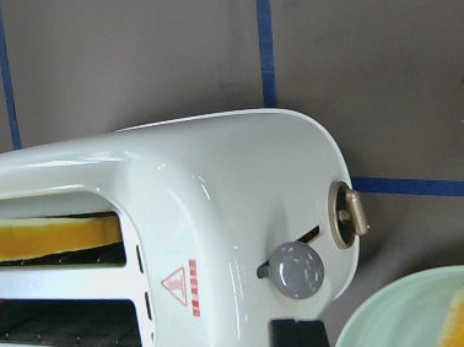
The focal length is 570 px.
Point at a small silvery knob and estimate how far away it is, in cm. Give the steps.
Location: (296, 271)
Endpoints: (295, 242), (295, 298)
Size in pixels = 298 − 242 = 56 px
Physical size ≈ 2.4 cm
Depth = focal length × physical size ÷ size in pixels = 570 × 2.4 ÷ 56 = 24.4 cm
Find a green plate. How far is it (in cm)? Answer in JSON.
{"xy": [387, 345], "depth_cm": 38.5}
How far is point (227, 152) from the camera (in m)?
0.259
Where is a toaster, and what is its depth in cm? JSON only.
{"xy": [236, 210], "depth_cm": 24.2}
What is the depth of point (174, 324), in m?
0.247
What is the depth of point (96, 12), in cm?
43.4
